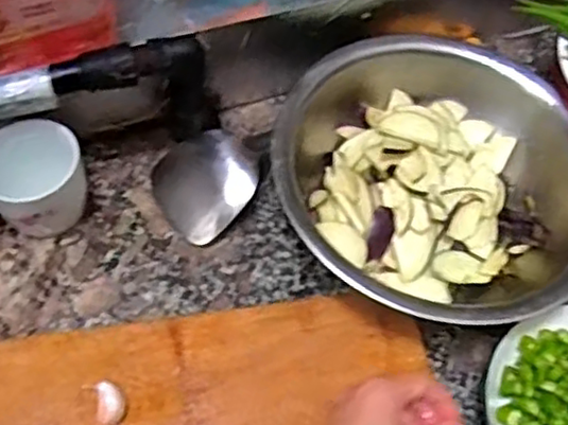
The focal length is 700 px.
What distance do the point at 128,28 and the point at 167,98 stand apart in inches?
3.22

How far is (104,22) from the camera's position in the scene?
528mm

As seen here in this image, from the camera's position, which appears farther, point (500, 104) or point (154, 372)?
point (500, 104)

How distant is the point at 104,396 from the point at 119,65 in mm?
251

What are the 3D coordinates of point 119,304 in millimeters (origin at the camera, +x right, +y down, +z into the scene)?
(-138, 77, 584)

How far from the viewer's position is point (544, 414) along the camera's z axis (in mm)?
539

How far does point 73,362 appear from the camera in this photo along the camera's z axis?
53.6cm

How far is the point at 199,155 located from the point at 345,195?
140 millimetres

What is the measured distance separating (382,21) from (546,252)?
0.276 m

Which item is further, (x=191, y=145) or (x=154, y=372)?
(x=191, y=145)

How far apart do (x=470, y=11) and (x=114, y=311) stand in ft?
1.535

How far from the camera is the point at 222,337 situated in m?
0.555

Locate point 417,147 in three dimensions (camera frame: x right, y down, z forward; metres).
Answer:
(0.119, -0.058, 0.620)

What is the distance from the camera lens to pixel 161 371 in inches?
21.43

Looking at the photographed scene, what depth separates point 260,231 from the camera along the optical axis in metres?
0.625

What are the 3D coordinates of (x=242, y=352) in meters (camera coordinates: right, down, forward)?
(-0.033, 0.110, 0.554)

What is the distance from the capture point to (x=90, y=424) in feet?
1.705

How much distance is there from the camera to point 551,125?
0.599 metres

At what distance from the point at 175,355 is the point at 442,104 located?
1.102ft

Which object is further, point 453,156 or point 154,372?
point 453,156

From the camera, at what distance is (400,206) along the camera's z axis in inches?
22.98
